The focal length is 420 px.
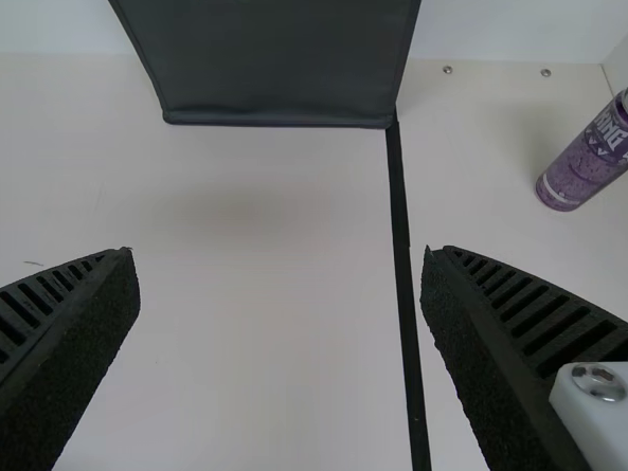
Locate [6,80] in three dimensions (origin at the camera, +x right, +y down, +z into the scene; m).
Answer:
(-0.420, -0.211, 0.556)

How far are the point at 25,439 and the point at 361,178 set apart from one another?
0.466 m

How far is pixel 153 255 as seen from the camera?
1.510 ft

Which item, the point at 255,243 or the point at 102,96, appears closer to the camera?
the point at 255,243

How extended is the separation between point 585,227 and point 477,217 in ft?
0.425

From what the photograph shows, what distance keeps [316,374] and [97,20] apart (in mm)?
524

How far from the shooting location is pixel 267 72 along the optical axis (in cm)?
46.5

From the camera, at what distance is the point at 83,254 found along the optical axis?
18.10 inches

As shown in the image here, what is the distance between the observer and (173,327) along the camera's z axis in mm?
429

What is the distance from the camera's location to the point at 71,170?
1.645 feet

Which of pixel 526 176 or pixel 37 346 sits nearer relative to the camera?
pixel 37 346

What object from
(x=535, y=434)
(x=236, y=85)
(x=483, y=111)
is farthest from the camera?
(x=483, y=111)

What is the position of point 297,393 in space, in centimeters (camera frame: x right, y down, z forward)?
(-1.7, 15.4, 40.7)

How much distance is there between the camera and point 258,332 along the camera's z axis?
0.429 meters

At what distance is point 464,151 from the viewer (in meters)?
0.530

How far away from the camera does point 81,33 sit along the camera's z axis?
1.810 ft

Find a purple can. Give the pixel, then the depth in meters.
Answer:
[595, 154], 0.409 meters

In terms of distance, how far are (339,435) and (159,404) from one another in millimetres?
175
